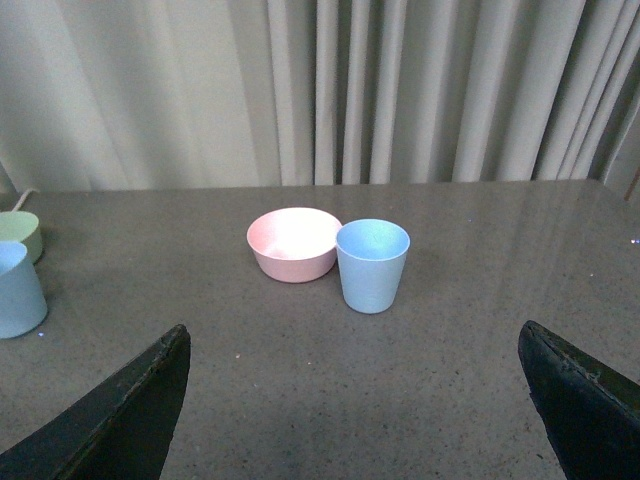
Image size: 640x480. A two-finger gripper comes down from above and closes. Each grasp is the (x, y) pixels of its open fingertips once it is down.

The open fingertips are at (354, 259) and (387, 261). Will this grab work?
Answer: No

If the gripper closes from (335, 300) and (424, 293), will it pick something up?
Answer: No

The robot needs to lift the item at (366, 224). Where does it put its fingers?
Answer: [[329, 257], [413, 263]]

